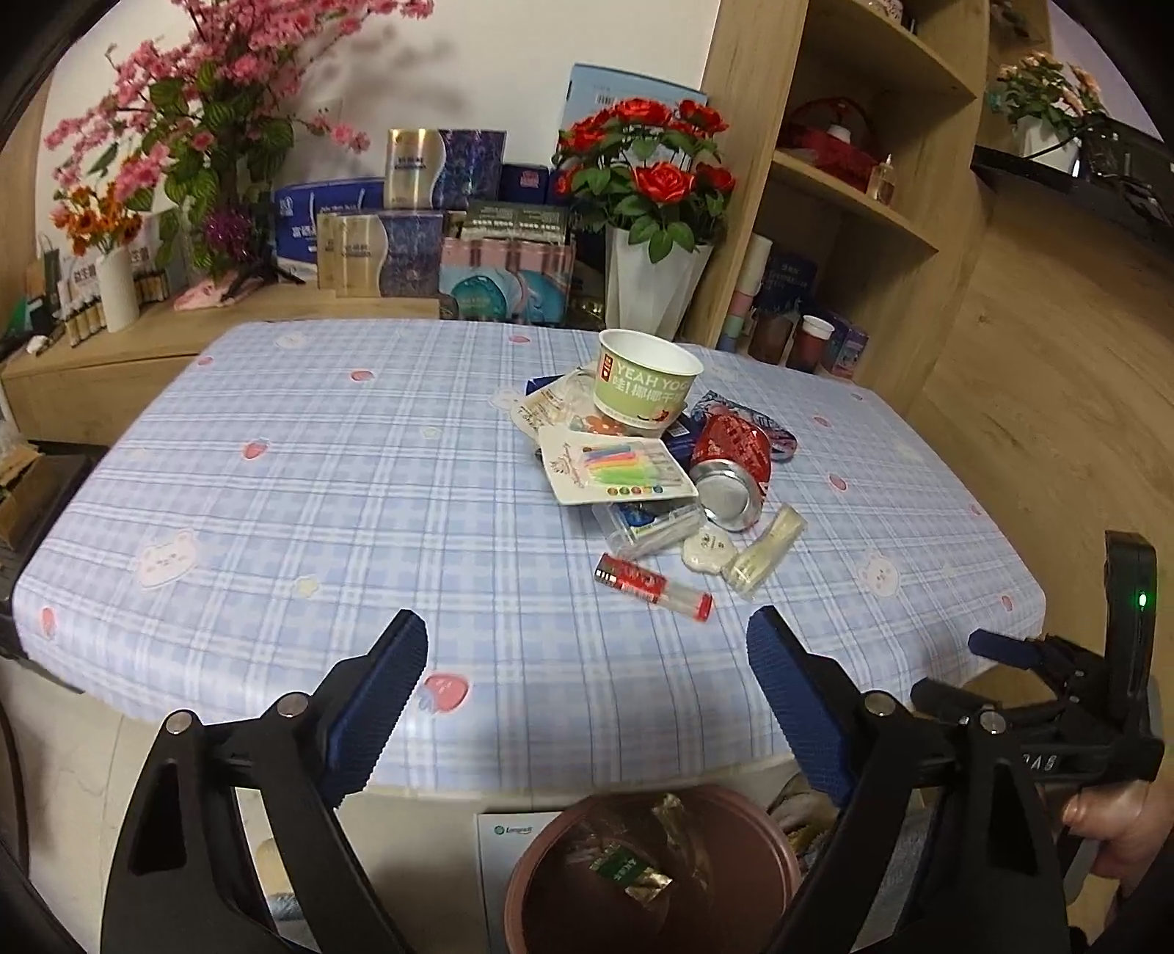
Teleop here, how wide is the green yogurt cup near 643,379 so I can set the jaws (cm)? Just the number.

7.3

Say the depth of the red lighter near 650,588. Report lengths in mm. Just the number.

300

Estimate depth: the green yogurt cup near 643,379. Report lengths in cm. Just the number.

32.1

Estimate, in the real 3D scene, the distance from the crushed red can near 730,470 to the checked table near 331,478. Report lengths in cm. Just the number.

32.3

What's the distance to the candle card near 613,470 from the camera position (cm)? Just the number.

31.0

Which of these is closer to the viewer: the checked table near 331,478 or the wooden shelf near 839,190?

checked table

